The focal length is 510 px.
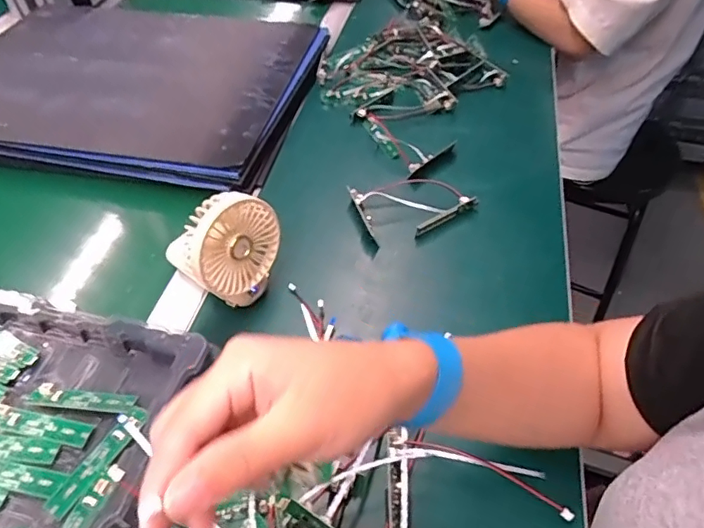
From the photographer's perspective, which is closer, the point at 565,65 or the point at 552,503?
the point at 552,503

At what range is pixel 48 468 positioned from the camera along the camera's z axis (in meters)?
0.36

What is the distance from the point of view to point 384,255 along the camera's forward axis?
524 mm

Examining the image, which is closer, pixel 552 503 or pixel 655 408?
pixel 655 408

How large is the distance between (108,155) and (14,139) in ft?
0.39

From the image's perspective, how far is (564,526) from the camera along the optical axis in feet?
1.14

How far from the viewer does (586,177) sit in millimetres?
991

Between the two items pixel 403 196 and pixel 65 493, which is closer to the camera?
pixel 65 493

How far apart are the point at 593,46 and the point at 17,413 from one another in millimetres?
844

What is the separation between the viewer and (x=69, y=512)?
339mm

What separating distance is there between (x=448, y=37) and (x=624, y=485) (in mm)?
704

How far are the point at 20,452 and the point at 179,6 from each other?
91.1 centimetres

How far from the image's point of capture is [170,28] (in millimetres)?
775

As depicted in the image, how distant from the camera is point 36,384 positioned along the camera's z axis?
0.40 m

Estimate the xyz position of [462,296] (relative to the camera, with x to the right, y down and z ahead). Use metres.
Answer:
(0.106, 0.031, 0.484)

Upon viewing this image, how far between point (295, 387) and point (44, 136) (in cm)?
54.9

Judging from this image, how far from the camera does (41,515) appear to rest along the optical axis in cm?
34.0

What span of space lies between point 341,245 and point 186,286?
170mm

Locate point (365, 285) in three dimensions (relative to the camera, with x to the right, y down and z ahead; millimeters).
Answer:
(13, 21, 494)

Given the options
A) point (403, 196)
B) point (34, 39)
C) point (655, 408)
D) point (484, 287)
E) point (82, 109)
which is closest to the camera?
point (655, 408)

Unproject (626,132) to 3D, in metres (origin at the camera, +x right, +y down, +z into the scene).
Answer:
(0.513, -0.246, 0.943)

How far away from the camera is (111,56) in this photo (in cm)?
71.8

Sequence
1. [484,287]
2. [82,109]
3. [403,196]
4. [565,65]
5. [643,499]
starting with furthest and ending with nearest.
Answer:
[565,65]
[82,109]
[403,196]
[484,287]
[643,499]
